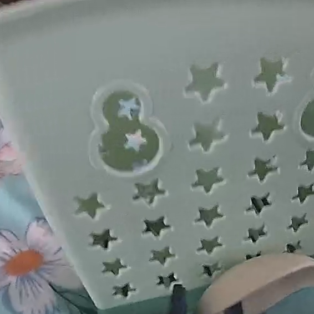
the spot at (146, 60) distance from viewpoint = 76 mm
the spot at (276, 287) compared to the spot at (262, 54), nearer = The spot at (262, 54)
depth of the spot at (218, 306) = 109 mm
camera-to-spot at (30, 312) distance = 142 mm
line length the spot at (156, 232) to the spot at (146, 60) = 59 mm
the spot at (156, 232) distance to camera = 112 mm
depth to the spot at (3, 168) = 235 mm
